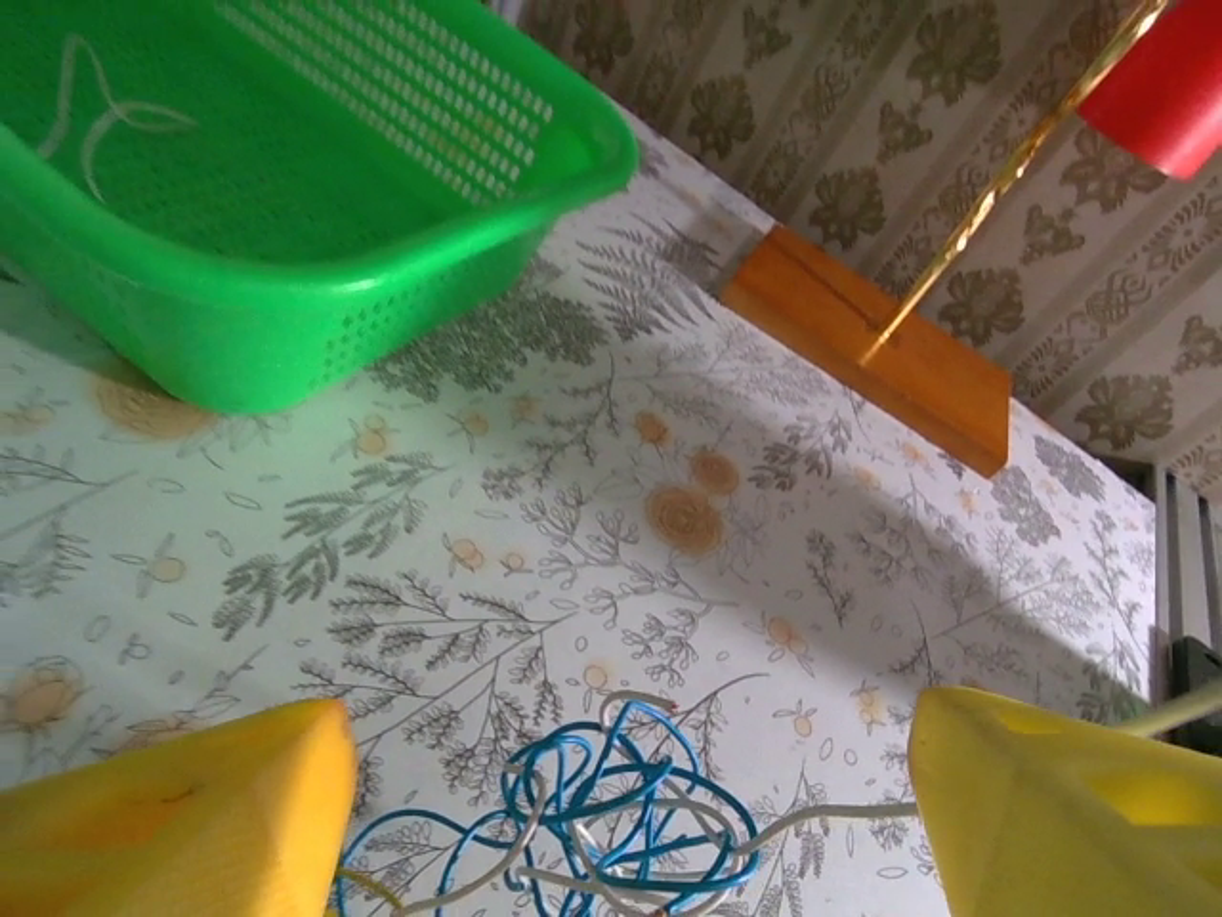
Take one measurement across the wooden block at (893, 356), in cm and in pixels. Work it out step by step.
Physical size ≈ 20.9 cm
Edge pixels: (746, 260), (1007, 432)
Size in the image = √((1007 − 746)² + (432 − 260)²) = 313 px
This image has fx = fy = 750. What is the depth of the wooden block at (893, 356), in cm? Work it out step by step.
Distance from the camera = focal length × physical size ÷ size in the image = 750 × 20.9 ÷ 313 = 50.1 cm
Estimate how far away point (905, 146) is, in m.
0.597
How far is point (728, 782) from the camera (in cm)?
26.8
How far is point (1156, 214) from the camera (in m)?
0.530
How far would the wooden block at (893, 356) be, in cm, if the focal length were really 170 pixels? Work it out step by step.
Distance from the camera = focal length × physical size ÷ size in the image = 170 × 20.9 ÷ 313 = 11.4 cm
